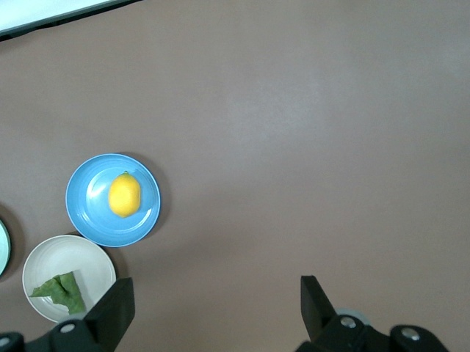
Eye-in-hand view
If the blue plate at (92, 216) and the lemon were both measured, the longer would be the blue plate.
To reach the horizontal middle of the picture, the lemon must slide right.
